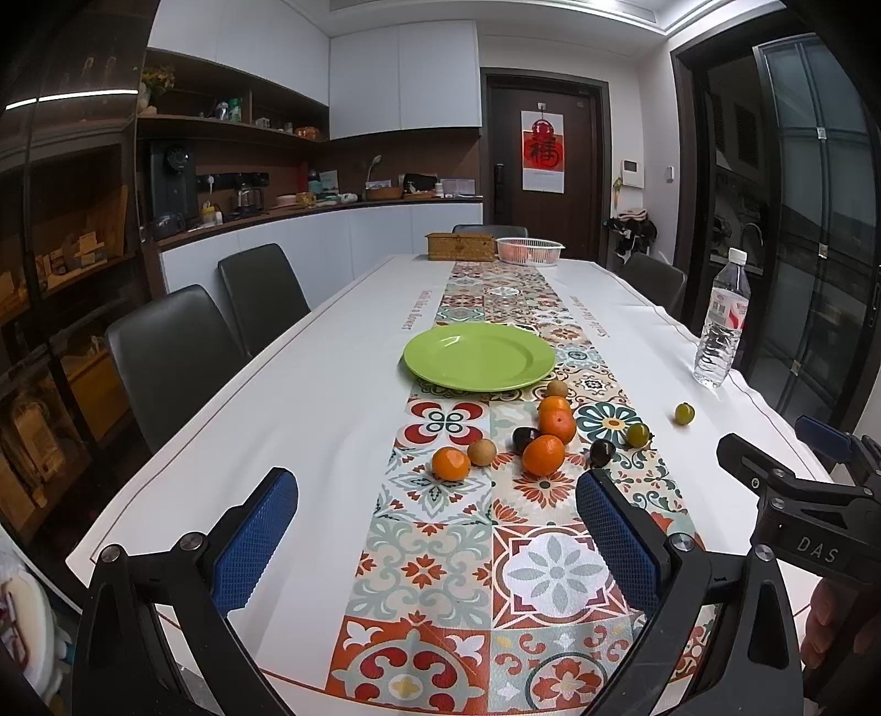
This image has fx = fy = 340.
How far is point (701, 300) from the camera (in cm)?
167.1
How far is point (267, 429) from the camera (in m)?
0.367
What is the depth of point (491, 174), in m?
2.158
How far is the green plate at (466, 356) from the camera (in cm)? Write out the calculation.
Real size: about 21.6 cm
Opposite edges: (403, 357), (554, 357)
Size in the image = 554 - 403 = 151 px
Distance from the camera = focal length * real size / size in the image = 340 * 21.6 / 151 = 48.6 cm
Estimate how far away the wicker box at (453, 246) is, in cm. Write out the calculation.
Real size: about 25.0 cm
Opposite edges: (428, 246), (495, 247)
Size in the image = sqrt((495 - 428)^2 + (247 - 246)^2) = 67 px
Distance from the camera = focal length * real size / size in the image = 340 * 25.0 / 67 = 126.9 cm
